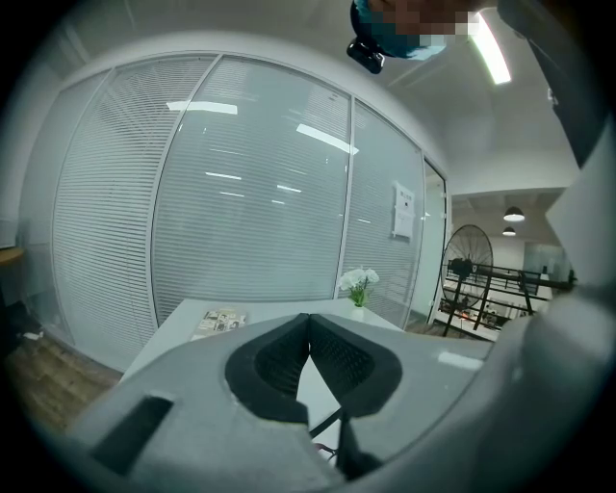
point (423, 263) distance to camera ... 1473 mm
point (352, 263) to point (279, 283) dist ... 516 mm
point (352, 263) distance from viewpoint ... 983 mm
